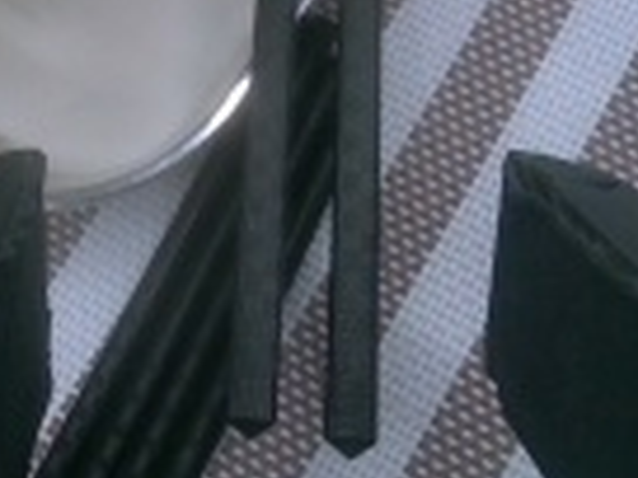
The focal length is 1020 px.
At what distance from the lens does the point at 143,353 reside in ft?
0.481

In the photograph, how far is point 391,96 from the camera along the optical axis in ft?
0.518

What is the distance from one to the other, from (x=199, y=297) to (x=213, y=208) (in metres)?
0.013

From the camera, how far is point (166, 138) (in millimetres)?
152

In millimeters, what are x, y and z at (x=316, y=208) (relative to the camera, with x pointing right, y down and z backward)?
(-1, -5, -151)

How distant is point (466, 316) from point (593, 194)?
0.209ft

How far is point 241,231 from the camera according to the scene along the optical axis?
0.420 ft

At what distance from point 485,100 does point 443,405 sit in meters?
0.046

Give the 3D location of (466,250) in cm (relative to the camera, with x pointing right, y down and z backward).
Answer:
(2.1, 0.1, -15.4)

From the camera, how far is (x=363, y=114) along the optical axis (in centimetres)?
13.3

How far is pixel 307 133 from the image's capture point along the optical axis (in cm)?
15.2

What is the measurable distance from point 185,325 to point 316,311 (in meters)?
0.019

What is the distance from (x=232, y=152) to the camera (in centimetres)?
15.1

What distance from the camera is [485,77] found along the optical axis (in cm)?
15.9

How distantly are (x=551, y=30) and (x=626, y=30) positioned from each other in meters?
0.011

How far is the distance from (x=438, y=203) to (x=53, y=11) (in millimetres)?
66

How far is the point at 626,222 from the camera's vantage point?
0.087 meters

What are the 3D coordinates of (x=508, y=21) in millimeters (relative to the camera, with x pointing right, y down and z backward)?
(29, -34, -161)
